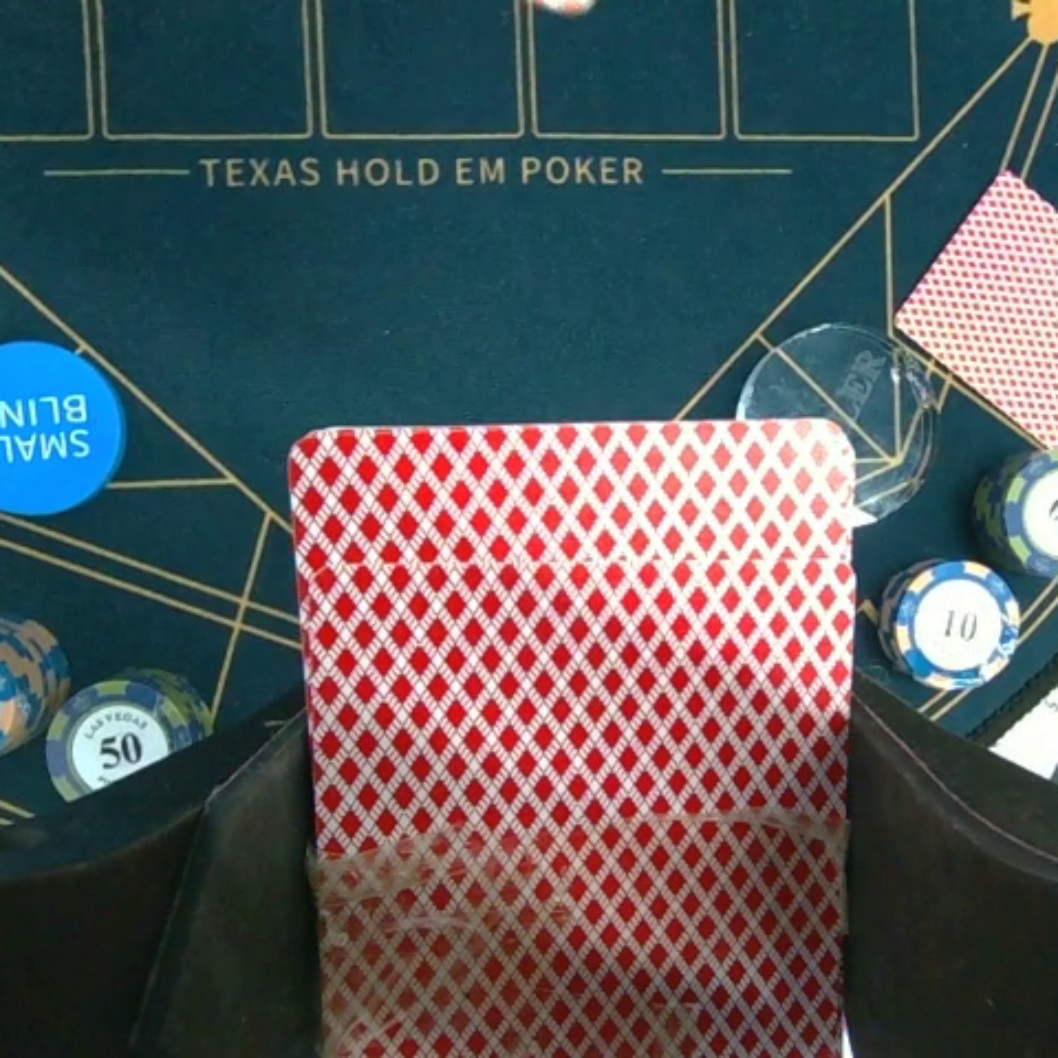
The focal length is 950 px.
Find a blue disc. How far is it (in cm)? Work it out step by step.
Pixel: (31, 413)
Edge pixels: (31, 342), (31, 514)
Apparent size = 514 − 342 = 172 px
True size ≈ 4.9 cm
Depth = focal length × true size ÷ apparent size = 950 × 4.9 ÷ 172 = 27.1 cm
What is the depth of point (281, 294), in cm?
28.2
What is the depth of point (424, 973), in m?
0.108
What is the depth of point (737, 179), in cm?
29.6
